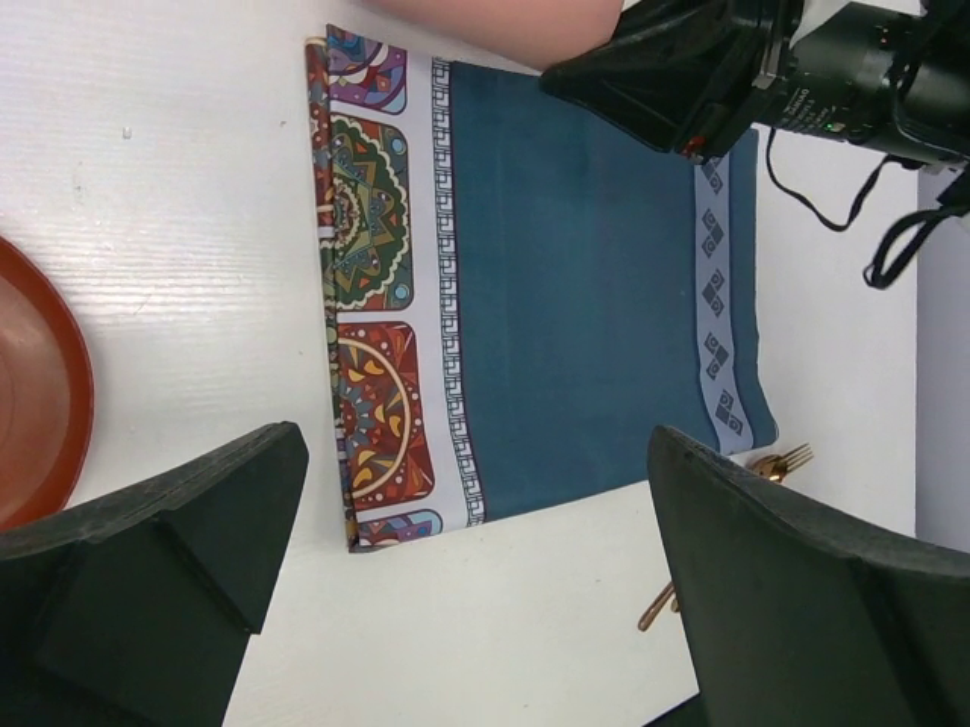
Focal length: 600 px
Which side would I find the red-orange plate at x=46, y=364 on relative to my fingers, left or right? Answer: The answer is left.
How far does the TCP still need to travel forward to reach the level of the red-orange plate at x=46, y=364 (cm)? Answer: That'd be 8.6 centimetres.
